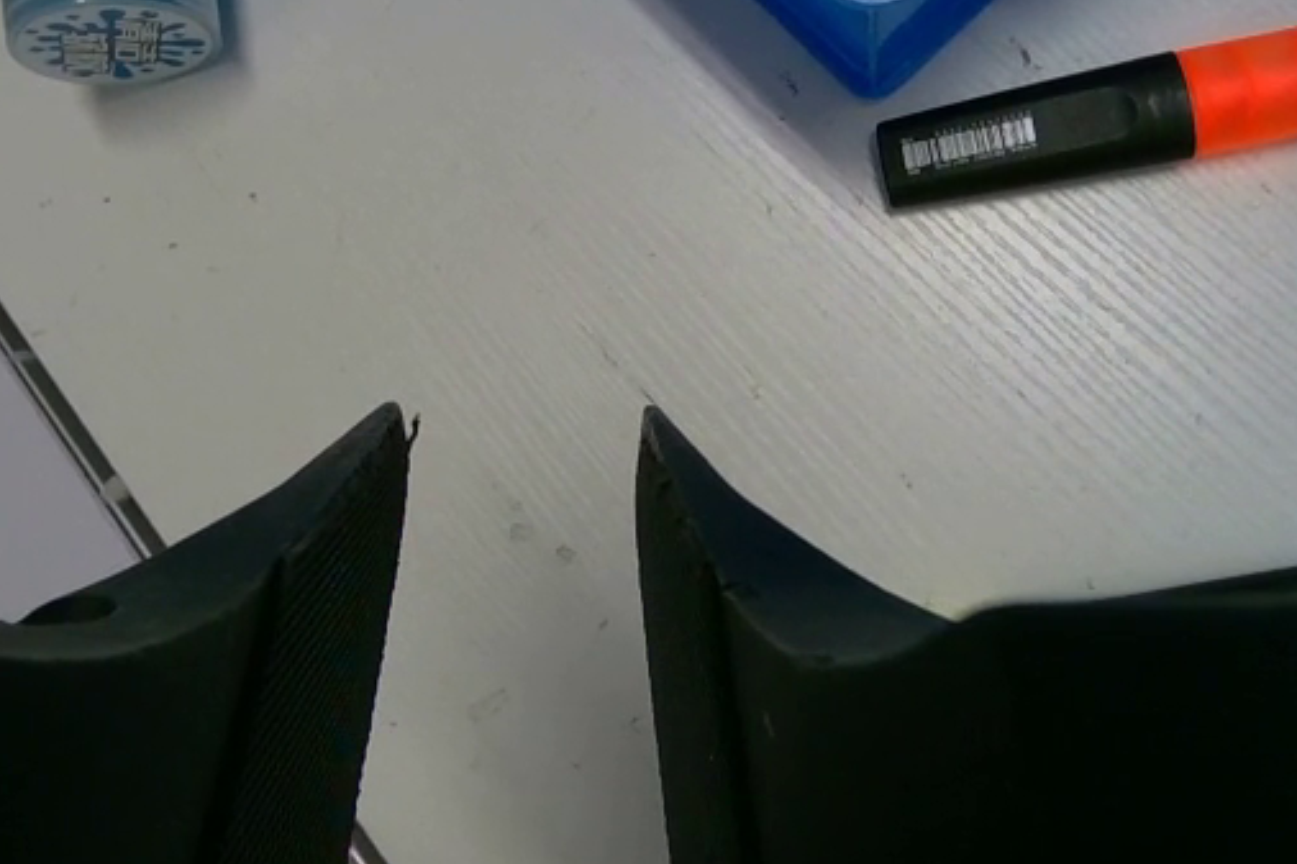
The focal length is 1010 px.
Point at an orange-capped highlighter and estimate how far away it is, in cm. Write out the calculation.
Location: (1247, 91)
Edge pixels: (1099, 69), (1119, 167)
Apparent span = √((1119 − 1099)² + (167 − 69)²) = 100 px
True span ≈ 2.5 cm
Depth = focal length × true span / apparent span = 1010 × 2.5 / 100 = 25.2 cm
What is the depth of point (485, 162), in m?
0.311
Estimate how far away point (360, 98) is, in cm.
32.6
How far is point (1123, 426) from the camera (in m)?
0.254
